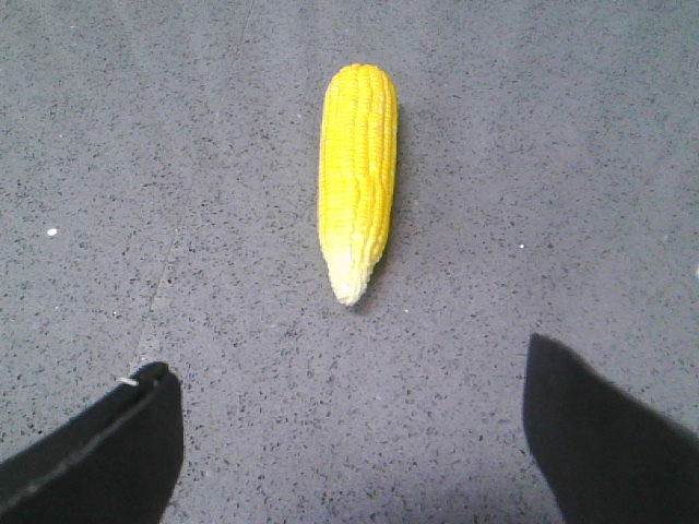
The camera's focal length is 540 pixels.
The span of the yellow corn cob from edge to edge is 45 millimetres.
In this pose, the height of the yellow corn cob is 47 millimetres.
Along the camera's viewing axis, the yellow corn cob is 331 millimetres out.
